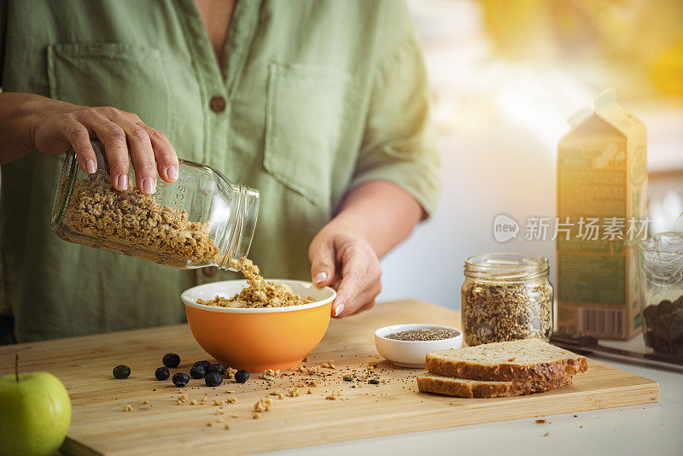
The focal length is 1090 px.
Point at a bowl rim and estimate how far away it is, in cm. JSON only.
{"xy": [257, 309], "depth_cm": 93.7}
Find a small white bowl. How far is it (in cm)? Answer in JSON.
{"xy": [412, 347], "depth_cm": 96.4}
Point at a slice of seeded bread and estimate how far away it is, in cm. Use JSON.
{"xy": [506, 361], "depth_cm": 90.6}
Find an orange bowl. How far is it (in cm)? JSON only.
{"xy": [259, 327], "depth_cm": 94.2}
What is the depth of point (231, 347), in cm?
95.2
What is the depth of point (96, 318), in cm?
116.4
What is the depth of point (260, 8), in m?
1.162
